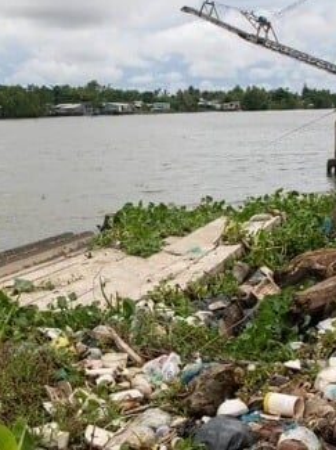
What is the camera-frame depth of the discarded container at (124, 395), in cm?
473.0
